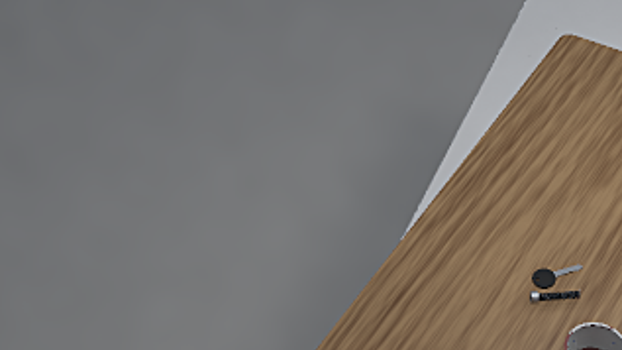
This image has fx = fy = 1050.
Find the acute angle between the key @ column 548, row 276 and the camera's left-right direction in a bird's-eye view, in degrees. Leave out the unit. 24
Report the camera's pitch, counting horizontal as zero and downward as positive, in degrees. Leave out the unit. 45
